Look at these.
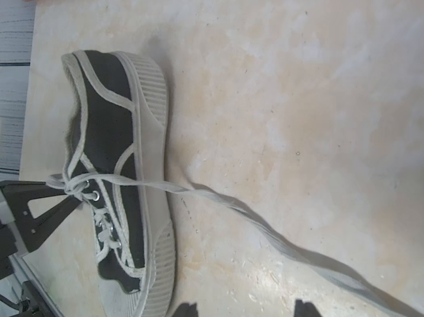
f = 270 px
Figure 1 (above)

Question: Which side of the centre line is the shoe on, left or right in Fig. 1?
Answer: Left.

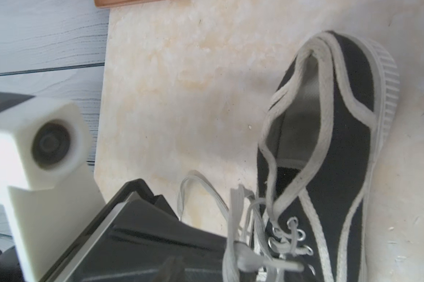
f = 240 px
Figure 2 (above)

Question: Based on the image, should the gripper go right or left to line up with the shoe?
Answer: Right.

